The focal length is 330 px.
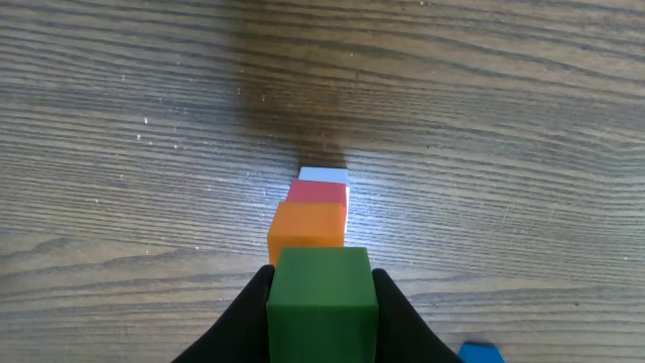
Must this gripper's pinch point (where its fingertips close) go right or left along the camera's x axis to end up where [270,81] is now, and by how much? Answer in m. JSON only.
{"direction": "left", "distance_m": 0.027}

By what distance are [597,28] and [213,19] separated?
0.182 m

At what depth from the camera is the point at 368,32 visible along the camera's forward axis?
0.157 m

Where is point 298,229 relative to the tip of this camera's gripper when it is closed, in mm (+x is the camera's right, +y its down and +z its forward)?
(-9, -13, 20)

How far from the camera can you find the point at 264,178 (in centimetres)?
18.7

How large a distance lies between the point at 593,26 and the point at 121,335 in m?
0.338

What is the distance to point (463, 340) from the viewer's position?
22.6 centimetres

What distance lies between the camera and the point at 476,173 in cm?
18.2

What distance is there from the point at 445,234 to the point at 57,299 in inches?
10.34

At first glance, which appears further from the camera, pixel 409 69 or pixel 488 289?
pixel 488 289

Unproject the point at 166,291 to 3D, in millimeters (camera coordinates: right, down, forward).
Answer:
(-105, 71, 219)

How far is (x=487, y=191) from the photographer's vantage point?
18.5 cm

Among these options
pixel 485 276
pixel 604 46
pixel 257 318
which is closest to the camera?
pixel 257 318

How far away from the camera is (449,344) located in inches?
8.99

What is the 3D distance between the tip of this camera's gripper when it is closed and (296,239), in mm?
22

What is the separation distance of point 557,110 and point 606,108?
0.024 meters

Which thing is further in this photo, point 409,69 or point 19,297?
point 19,297

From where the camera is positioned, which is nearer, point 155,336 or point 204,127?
point 204,127

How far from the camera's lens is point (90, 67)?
6.59 inches

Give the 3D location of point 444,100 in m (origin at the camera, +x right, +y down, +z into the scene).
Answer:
(0.062, -0.044, 0.168)

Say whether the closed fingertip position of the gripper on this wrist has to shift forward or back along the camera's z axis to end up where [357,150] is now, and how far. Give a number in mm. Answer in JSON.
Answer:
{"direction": "forward", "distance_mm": 82}

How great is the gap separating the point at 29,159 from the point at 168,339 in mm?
146

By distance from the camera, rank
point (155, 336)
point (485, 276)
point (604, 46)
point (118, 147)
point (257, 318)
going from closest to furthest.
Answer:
point (257, 318), point (604, 46), point (118, 147), point (485, 276), point (155, 336)

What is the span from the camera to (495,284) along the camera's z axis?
0.209m

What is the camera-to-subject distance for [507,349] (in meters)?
0.228

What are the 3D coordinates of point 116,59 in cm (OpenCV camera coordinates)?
(-10.5, -6.4, 16.6)

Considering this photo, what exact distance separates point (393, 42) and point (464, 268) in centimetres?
14.0
